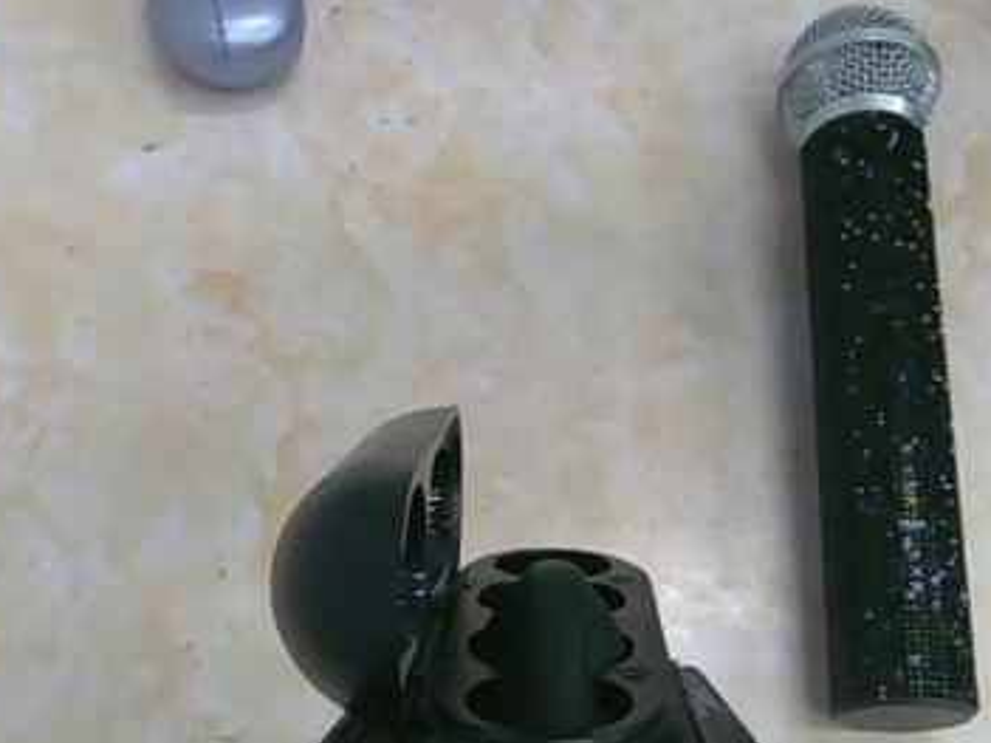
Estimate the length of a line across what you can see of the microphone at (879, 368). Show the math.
Real span ≈ 3.7 cm
Edge pixels: (813, 372), (946, 364)
Span in the image = √((946 - 813)² + (372 - 364)²) = 133 px
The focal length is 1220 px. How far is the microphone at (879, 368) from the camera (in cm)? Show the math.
Distance from the camera = focal length × real span / span in the image = 1220 × 3.7 / 133 = 33.9 cm
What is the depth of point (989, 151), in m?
0.429
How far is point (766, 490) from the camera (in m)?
0.368
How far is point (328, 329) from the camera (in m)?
0.370
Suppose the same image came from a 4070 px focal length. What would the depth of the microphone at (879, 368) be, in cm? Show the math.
Distance from the camera = focal length × real span / span in the image = 4070 × 3.7 / 133 = 113.2 cm
